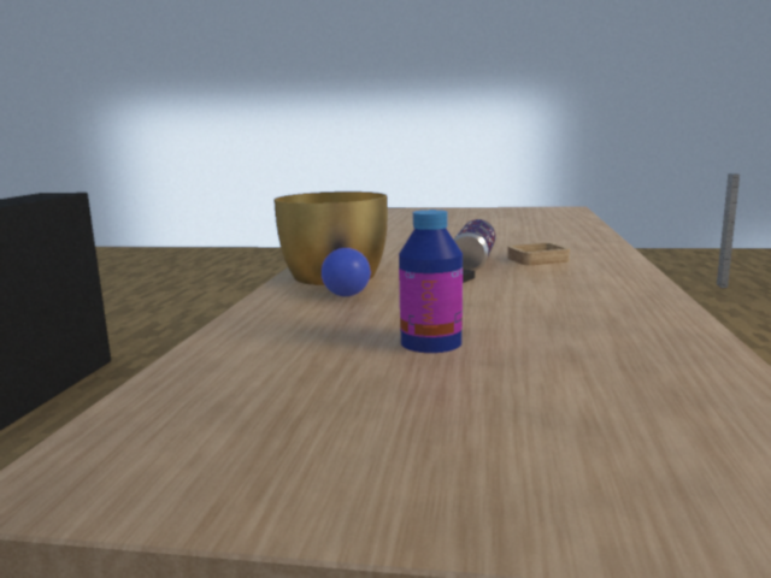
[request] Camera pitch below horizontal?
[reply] 14°.
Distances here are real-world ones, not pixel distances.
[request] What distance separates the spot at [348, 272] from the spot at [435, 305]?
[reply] 19.4 cm.
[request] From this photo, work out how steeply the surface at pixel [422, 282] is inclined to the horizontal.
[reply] 90°.
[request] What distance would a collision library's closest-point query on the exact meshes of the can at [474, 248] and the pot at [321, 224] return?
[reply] 8.5 cm.
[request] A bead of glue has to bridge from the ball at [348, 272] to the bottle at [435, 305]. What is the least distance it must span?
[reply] 13.8 cm.
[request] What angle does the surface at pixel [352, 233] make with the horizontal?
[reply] 85°.
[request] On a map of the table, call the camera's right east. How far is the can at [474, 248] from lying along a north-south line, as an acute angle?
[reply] 14°.
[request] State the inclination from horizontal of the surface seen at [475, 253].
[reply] 90°.
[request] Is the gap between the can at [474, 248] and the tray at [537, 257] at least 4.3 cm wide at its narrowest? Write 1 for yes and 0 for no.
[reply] 0
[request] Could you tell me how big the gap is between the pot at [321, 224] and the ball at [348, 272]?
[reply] 1.4 cm.
